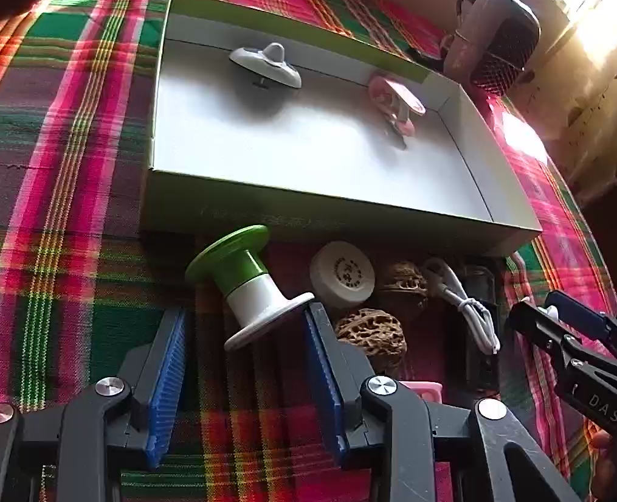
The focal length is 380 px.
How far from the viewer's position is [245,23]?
199 millimetres

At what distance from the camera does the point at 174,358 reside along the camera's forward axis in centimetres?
9.4

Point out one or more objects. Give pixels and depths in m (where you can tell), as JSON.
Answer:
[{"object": "white disc", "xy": [341, 274], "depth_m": 0.142}, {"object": "pink clip", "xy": [396, 104], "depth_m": 0.240}, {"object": "shallow grey box", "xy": [304, 204], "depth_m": 0.136}, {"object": "green-and-white spool", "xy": [243, 277], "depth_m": 0.118}, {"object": "white cable", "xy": [462, 302]}]

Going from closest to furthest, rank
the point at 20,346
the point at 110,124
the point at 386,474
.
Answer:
the point at 386,474, the point at 20,346, the point at 110,124

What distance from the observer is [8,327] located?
0.093 m

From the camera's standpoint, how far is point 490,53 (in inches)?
12.82

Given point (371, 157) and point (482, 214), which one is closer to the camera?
point (371, 157)

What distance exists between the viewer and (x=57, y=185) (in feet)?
0.408

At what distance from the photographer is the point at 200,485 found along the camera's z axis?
0.330 feet

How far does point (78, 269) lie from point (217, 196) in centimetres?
5.7

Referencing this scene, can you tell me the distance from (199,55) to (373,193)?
0.436 ft

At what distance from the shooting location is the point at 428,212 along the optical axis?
0.158 m

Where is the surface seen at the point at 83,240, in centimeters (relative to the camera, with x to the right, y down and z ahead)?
(-8.2, -0.3, 12.0)

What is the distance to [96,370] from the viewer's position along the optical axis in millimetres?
103

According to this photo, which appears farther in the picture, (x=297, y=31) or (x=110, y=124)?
(x=297, y=31)

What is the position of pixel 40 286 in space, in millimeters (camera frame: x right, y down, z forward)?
(-91, 15, 105)

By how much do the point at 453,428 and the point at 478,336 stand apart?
84 millimetres

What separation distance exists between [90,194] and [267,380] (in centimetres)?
10.0
